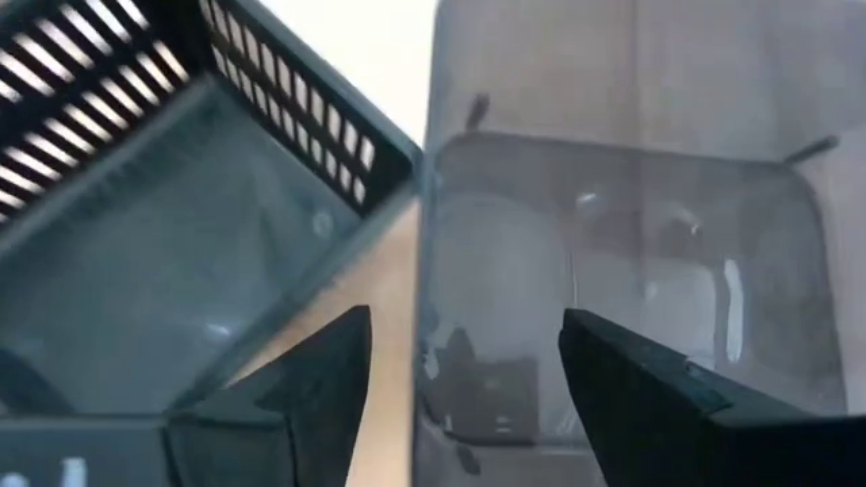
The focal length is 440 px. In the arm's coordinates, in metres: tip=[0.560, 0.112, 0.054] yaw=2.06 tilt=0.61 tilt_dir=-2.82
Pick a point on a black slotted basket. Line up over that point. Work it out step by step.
Black slotted basket: pixel (206, 168)
Spot straight below the gripper: (443, 331)
Error right in the image ≈ -0.085 m
Error up in the image ≈ 0.055 m
Image right, in the arm's axes = (cos(yaw), sin(yaw)) = (cos(2.06), sin(2.06)) = (-0.470, 0.883)
Image up, in the arm's axes = (-sin(yaw), cos(yaw)) = (-0.883, -0.470)
Move = error right · image right + error up · image up = -0.085 · (-0.470, 0.883) + 0.055 · (-0.883, -0.470) = (-0.009, -0.101) m
Target = tip + move = (0.560, 0.112) + (-0.009, -0.101) = (0.551, 0.011) m
Distance to move = √((-0.009)² + (-0.101)²) = 0.101 m
Already lined up (within 0.02 m)? 0.101 ≥ 0.02, so no
